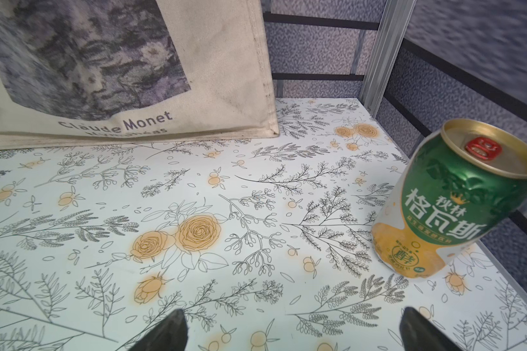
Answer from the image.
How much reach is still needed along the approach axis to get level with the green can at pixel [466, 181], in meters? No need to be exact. 0.05 meters
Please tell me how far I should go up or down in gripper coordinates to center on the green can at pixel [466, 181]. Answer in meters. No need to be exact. 0.04 meters up
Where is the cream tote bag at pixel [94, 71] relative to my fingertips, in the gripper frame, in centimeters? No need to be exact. 17 centimeters to the left / 9 centimeters up / 15 centimeters forward
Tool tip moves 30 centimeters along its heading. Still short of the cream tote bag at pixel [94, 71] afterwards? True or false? False
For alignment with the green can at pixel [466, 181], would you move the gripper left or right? Right
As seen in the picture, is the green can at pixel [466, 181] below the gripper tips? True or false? False
